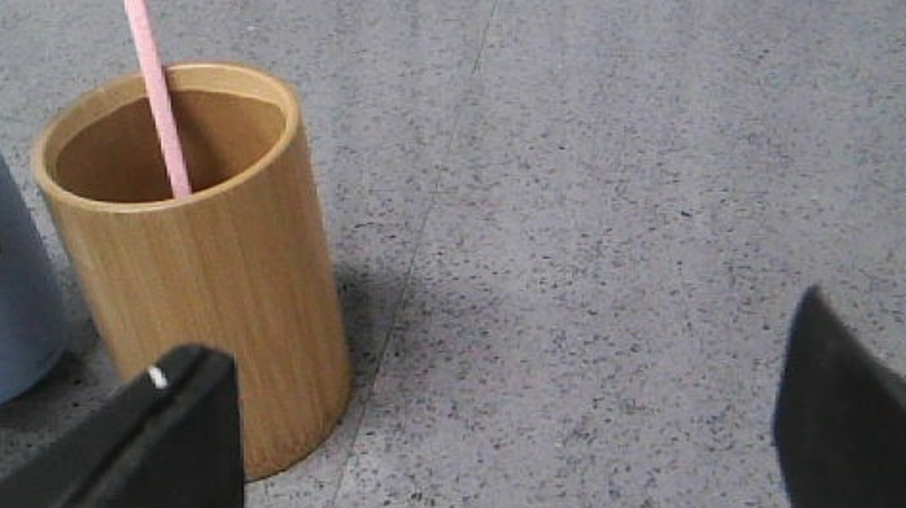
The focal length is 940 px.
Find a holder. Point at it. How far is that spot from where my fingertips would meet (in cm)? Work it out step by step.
Where the fingertips would meet: pixel (507, 405), depth ≈ 11.7 cm
Holder: pixel (212, 265), depth ≈ 28.4 cm
Forward = object depth - fingertip depth = 28.4 - 11.7 = 16.7 cm
Right of the fingertips ≈ -8.4 cm
Down from the fingertips ≈ 0.4 cm
Distance = sqrt(forward^2 + right^2 + down^2) = sqrt(16.7^2 + (-8.4)^2 + 0.4^2) = 18.7 cm
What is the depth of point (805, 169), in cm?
46.9
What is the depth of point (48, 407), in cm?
37.6
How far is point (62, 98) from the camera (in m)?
0.562
